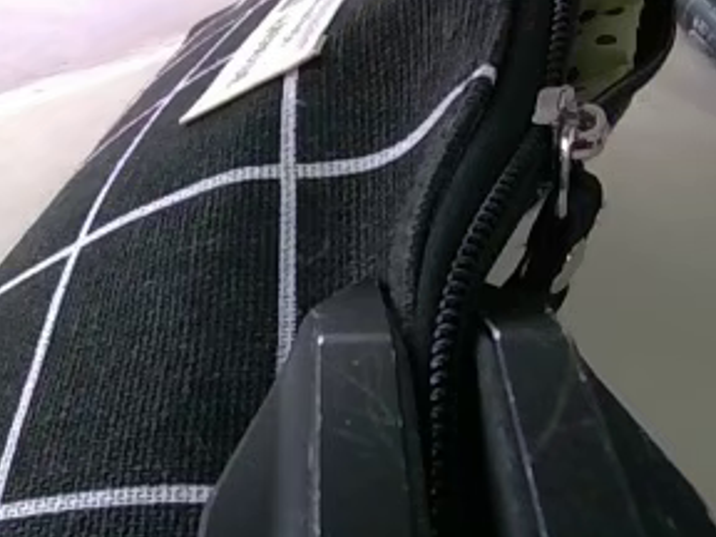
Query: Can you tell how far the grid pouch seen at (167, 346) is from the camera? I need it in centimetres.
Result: 11.5 cm
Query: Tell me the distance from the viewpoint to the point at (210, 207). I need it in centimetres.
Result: 13.0 cm
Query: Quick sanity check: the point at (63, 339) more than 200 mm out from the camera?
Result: no
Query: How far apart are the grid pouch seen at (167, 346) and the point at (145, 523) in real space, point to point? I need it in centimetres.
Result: 2.3 cm
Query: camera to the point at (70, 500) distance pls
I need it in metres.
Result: 0.107 m
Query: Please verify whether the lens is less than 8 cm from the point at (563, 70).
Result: no
